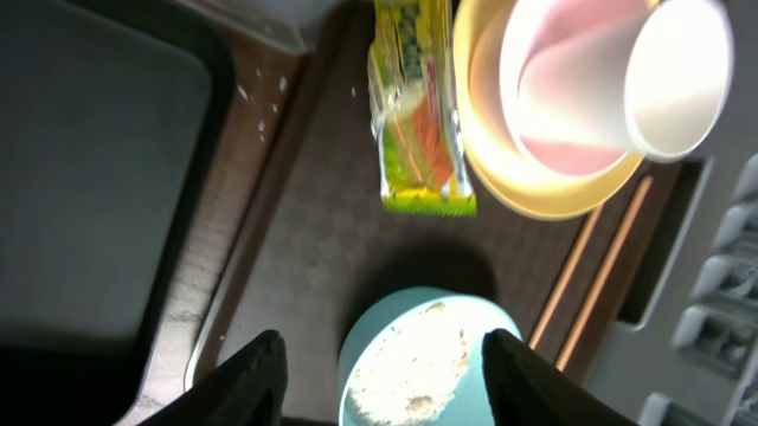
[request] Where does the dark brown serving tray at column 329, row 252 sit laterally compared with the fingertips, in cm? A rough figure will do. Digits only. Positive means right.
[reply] -3
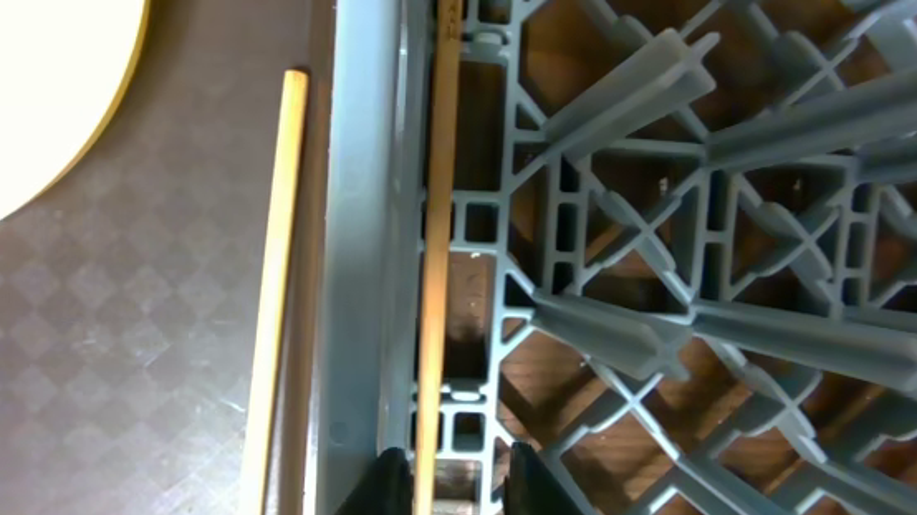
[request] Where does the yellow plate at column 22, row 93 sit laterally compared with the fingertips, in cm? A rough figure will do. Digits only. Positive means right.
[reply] -13
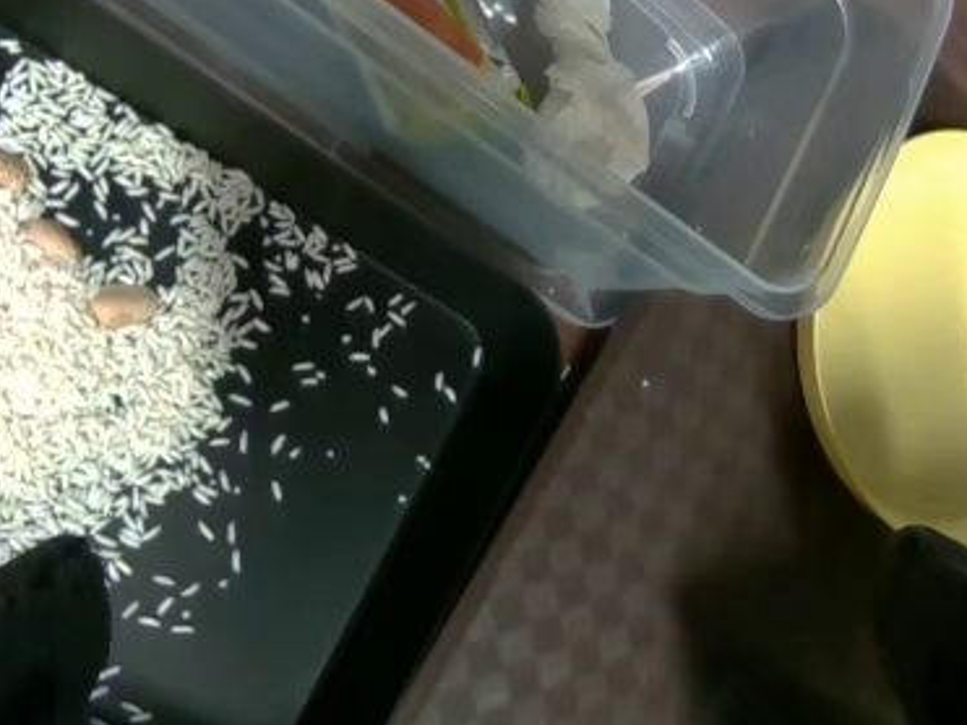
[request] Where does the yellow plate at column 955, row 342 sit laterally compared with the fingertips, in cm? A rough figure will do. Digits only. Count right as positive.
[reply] 22
